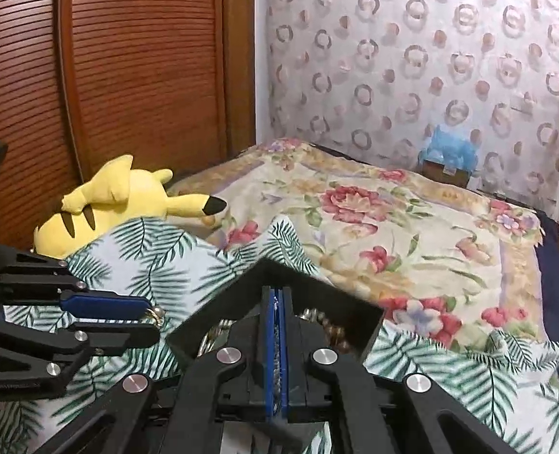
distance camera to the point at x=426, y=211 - 1.02 meters.
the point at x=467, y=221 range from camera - 0.96 meters.
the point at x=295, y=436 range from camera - 0.15 meters.
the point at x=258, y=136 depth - 2.45 meters.
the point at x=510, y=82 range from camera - 1.23 meters.
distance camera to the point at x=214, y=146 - 1.34 meters.
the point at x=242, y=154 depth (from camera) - 1.39 meters.
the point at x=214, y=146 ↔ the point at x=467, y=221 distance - 1.13 meters.
